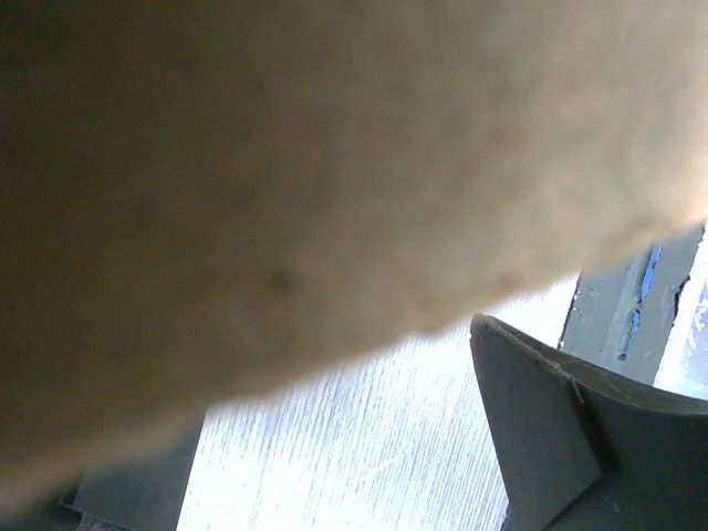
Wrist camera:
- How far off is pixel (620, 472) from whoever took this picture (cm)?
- About 6.9 cm
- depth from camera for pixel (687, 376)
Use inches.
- About 12.7 in
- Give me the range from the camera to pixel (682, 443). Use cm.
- About 5.6 cm
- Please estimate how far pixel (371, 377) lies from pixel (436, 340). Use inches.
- About 1.5 in
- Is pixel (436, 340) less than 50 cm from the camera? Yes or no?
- Yes
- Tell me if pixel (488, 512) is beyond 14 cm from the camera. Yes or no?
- Yes
